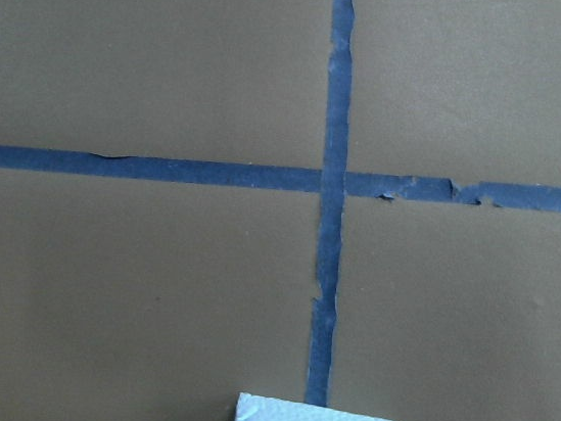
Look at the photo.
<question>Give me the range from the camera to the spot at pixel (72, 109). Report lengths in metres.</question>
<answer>0.206 m</answer>
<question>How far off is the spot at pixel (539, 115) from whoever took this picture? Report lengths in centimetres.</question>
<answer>19.3 cm</answer>
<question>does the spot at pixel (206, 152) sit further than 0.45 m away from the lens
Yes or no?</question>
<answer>No</answer>
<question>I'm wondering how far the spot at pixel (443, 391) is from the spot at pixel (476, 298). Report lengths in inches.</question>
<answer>1.5 in</answer>
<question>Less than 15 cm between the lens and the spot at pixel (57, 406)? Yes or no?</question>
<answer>No</answer>
